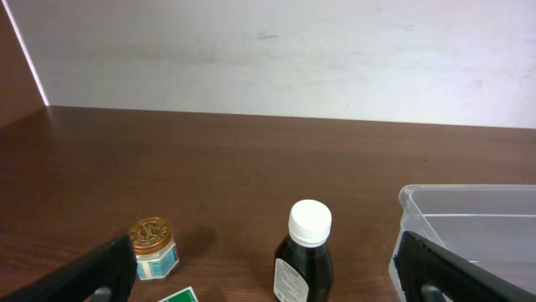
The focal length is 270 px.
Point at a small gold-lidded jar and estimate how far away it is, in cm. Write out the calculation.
Location: (149, 233)
Opposite edges: (147, 218), (161, 278)
Size in pixels = √((161 − 147)² + (278 − 218)²) = 62 px
Physical size ≈ 5.8 cm
Distance from the camera = focal length × physical size / size in pixels = 270 × 5.8 / 62 = 25.3 cm
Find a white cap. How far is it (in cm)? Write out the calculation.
Location: (310, 221)
Opposite edges: (310, 200), (310, 247)
Size in pixels = 247 − 200 = 47 px
Physical size ≈ 3.3 cm
Distance from the camera = focal length × physical size / size in pixels = 270 × 3.3 / 47 = 19.0 cm
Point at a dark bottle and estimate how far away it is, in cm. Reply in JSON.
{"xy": [304, 268], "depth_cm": 20.1}
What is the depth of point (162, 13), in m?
0.541
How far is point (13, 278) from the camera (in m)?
0.263
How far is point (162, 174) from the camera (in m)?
0.420
